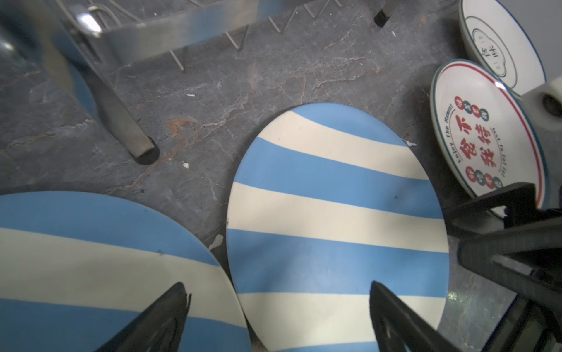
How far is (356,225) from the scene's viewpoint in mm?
170

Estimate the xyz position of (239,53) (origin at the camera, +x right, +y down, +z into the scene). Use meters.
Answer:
(-0.036, -0.105, 0.176)

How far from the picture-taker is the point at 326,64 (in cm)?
20.8

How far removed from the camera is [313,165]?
171 millimetres

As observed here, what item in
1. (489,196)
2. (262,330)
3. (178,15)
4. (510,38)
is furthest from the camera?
(510,38)

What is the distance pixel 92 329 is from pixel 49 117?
0.118 metres

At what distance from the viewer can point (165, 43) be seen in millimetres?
72

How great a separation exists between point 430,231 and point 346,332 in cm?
12.4

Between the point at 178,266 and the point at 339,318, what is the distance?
0.120 m

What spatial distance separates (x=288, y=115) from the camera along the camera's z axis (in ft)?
0.553

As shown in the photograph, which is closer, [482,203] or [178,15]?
[178,15]

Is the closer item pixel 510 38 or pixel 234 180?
pixel 234 180

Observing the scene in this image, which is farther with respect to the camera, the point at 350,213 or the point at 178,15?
the point at 350,213

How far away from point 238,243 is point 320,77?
0.168 meters

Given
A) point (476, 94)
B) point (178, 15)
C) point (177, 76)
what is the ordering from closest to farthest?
point (178, 15), point (177, 76), point (476, 94)

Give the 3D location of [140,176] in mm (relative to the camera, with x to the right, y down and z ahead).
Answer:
(-91, -1, 128)

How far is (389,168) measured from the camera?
19.6cm

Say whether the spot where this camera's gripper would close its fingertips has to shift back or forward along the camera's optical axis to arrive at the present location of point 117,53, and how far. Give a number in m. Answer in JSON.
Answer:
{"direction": "back", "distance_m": 0.029}

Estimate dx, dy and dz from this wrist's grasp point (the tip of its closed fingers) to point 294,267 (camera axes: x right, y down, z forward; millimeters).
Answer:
(12, 10, 52)

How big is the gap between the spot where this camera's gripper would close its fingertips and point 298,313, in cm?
6.0

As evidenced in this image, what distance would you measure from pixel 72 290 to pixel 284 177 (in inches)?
5.49

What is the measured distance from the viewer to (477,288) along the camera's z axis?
0.200m

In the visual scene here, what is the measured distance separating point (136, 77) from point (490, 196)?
30.9cm

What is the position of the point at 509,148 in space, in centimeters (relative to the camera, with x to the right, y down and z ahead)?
(31.8, -4.0, 27.2)

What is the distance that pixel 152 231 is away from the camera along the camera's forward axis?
0.115 metres

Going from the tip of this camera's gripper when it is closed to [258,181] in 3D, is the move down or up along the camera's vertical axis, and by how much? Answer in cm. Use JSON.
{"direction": "up", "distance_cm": 4.9}

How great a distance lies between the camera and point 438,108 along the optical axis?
0.231 m
